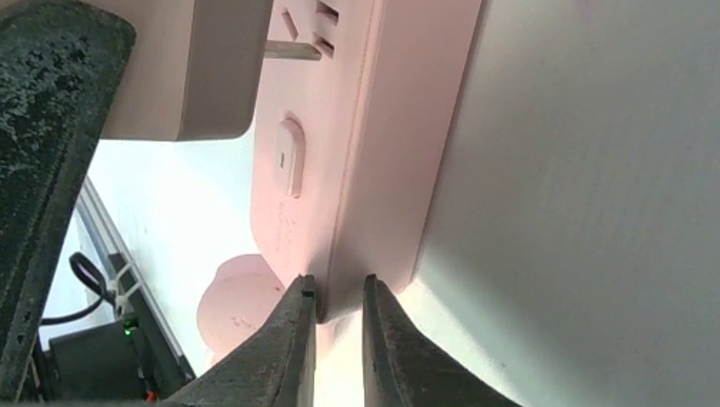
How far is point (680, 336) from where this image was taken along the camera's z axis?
0.10 m

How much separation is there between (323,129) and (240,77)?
2.9cm

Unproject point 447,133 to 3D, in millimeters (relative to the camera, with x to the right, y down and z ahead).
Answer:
(19, -15, 136)

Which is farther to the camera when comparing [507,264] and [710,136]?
[507,264]

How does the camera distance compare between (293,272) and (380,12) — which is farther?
(293,272)

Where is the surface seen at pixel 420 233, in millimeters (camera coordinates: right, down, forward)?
(14, 7, 147)

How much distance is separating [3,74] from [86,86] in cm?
1.0

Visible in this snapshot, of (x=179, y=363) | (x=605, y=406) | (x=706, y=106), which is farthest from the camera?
(x=179, y=363)

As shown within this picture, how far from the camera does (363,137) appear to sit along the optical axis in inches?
4.80

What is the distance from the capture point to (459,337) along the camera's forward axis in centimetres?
14.6

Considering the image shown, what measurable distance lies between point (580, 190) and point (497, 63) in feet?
0.10

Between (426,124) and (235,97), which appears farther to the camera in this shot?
(426,124)

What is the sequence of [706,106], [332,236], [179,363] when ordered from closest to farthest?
1. [706,106]
2. [332,236]
3. [179,363]

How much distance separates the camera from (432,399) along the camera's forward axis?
0.259ft

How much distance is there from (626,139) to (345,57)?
0.05 m

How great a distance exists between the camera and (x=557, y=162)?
4.44 inches

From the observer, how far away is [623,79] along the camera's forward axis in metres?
0.10

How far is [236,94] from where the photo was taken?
10.5 cm

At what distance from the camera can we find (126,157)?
42.6 centimetres

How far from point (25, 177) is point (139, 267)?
39.7cm

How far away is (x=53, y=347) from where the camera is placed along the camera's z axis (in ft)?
1.34

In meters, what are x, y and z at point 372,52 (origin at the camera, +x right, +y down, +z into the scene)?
(0.002, -0.027, 0.112)

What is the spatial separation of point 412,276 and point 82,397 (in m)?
0.33
